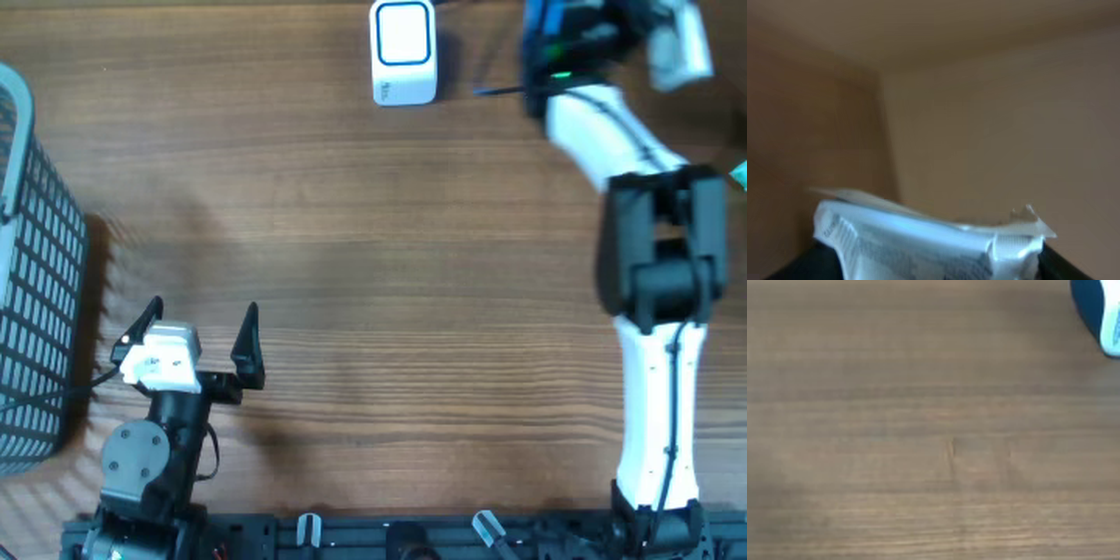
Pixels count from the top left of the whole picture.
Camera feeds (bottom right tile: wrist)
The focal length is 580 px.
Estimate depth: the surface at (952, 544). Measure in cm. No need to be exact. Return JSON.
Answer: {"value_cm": 32}
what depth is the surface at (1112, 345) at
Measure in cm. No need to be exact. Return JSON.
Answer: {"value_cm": 49}
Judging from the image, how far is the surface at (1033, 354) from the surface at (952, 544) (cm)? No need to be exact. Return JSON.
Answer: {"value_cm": 22}
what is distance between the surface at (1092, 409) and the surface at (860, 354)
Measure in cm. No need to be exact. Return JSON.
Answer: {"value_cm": 19}
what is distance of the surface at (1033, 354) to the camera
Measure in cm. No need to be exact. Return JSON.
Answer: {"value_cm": 49}
